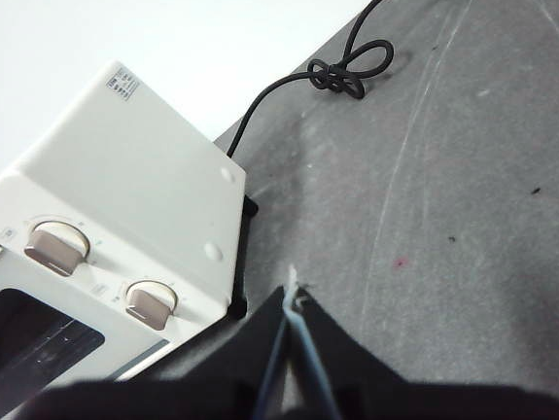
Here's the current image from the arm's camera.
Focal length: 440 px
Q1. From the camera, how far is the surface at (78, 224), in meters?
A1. 0.284 m

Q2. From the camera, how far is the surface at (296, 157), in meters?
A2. 0.508 m

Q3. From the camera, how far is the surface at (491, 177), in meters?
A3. 0.273 m

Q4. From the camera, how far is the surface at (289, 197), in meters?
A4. 0.456 m

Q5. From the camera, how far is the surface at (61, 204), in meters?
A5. 0.276 m

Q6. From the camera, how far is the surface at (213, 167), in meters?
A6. 0.438 m

